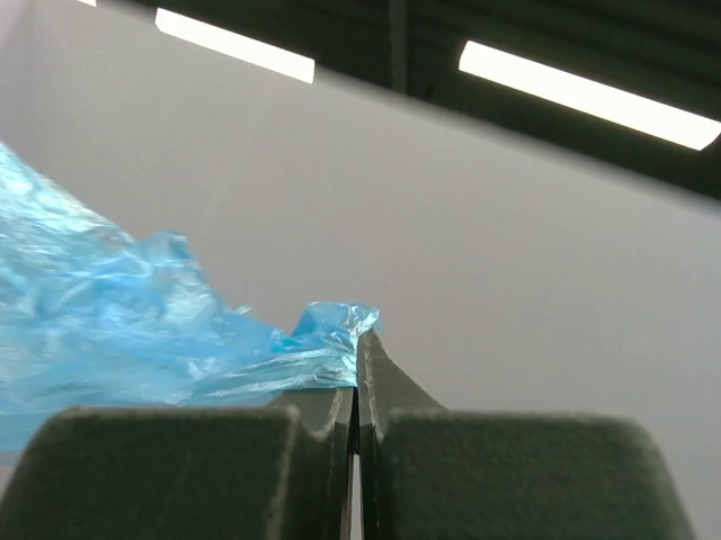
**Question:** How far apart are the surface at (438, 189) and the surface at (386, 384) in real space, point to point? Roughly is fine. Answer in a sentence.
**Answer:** Measured in 3D, the distance from the surface at (438, 189) to the surface at (386, 384) is 477 mm.

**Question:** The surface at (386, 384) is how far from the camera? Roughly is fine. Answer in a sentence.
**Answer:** The surface at (386, 384) sits 91 mm from the camera.

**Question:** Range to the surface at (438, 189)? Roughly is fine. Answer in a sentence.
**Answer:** Measured from the camera, the surface at (438, 189) is 543 mm away.

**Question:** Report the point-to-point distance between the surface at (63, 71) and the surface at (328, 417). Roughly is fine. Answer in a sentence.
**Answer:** The 3D distance between the surface at (63, 71) and the surface at (328, 417) comes to 778 mm.

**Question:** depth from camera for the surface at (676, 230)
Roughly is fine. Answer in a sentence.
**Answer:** The scene depth at the surface at (676, 230) is 501 mm.

